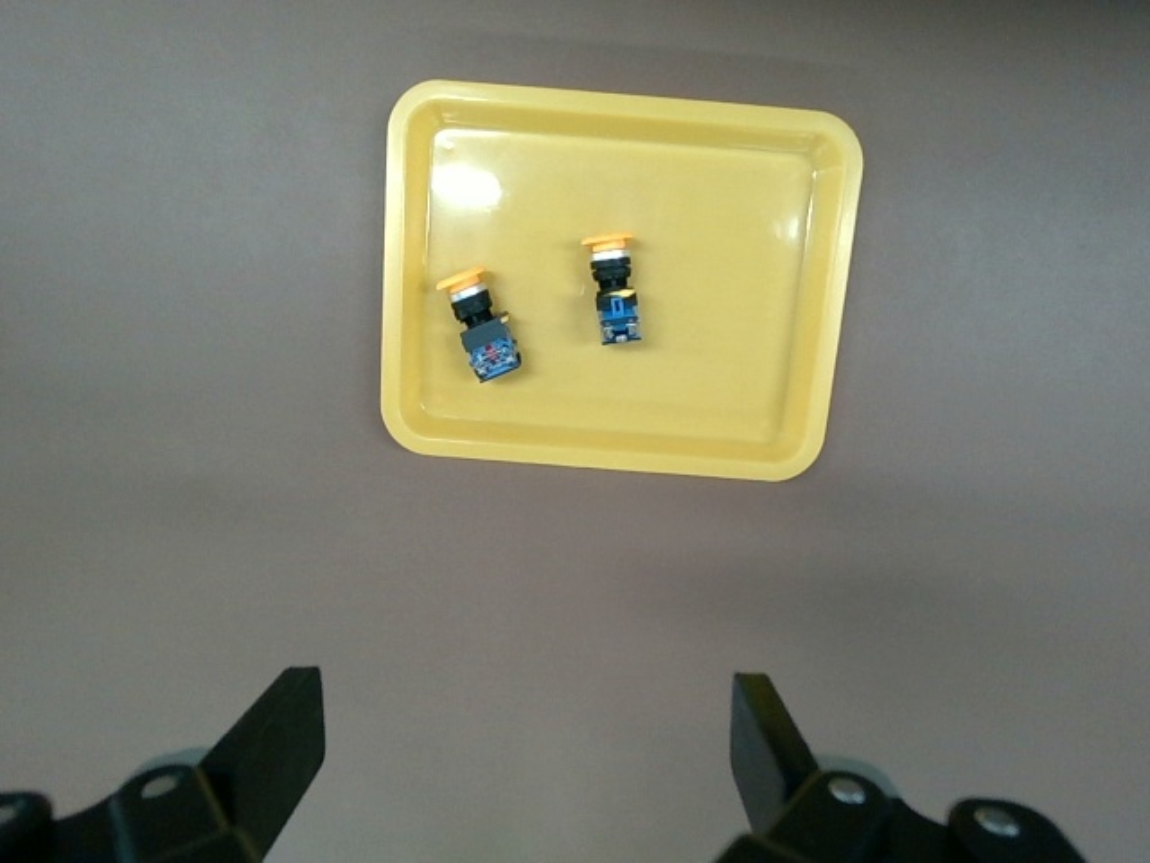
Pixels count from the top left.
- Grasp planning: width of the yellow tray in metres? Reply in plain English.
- Probably around 0.334 m.
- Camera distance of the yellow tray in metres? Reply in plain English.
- Around 0.517 m.
